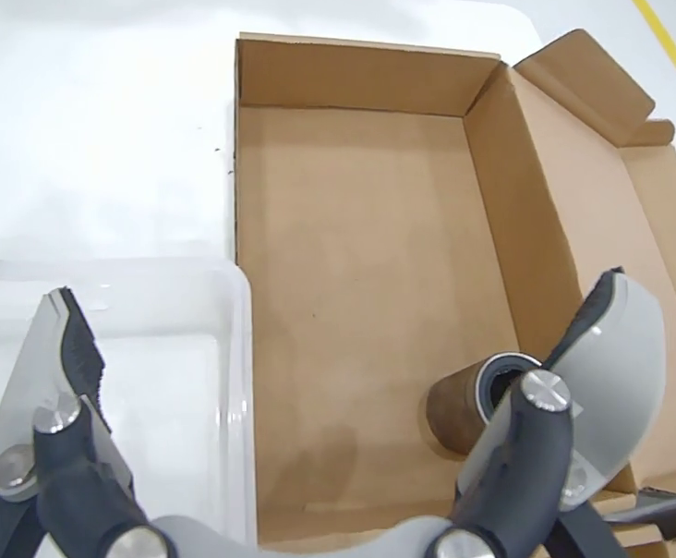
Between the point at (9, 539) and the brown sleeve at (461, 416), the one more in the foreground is the point at (9, 539).
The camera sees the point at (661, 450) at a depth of 273mm.
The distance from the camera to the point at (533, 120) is 335mm.
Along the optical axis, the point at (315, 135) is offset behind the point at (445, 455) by 70mm.
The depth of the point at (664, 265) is 415mm.
